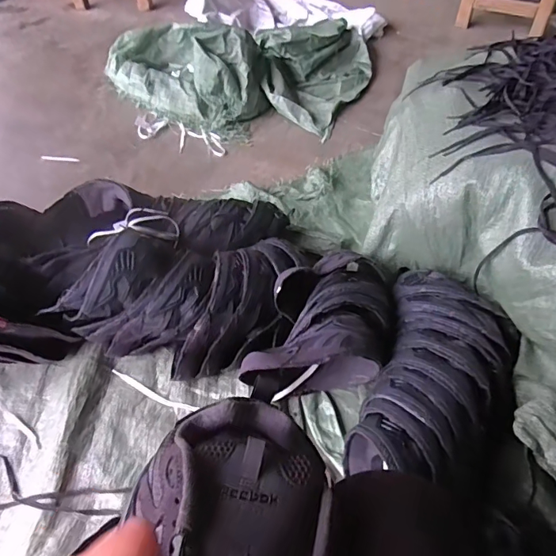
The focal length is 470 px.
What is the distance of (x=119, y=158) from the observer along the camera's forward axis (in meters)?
1.270

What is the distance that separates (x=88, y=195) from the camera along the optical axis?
921 mm

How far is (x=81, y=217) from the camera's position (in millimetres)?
927

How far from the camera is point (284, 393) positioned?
75.8cm

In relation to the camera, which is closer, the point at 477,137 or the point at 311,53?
the point at 477,137

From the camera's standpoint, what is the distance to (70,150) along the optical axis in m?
1.289

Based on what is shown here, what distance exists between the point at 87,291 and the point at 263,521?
0.529m

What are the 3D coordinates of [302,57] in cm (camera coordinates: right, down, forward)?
(7.4, -67.2, 142.4)

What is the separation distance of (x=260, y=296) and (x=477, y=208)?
1.192ft

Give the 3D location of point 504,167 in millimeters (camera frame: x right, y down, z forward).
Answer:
(332, -162, 684)

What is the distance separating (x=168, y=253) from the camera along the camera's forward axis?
0.746 meters

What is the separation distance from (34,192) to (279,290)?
2.653ft

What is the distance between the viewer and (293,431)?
332mm

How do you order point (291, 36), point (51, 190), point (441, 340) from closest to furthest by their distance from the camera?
point (441, 340), point (51, 190), point (291, 36)

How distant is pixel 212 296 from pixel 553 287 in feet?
1.591

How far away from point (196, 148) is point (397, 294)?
75.6 cm

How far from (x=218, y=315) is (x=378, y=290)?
261mm

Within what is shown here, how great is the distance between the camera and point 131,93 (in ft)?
4.633

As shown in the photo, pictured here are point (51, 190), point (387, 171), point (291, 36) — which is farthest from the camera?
point (291, 36)

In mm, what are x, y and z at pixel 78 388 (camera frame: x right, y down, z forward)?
(-339, 188, 796)

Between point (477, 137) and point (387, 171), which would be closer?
point (477, 137)

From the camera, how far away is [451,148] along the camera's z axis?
76.6cm

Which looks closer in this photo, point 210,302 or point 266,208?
point 210,302
